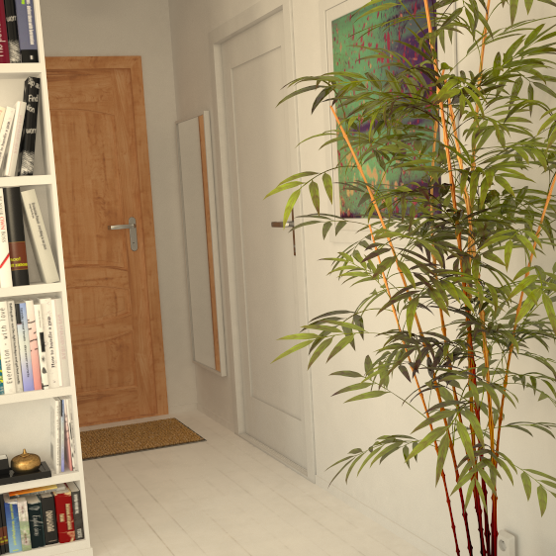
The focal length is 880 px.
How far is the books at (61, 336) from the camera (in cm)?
308.6
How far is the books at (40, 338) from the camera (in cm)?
304.6
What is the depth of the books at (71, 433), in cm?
311.1
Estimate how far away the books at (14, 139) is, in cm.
295.0
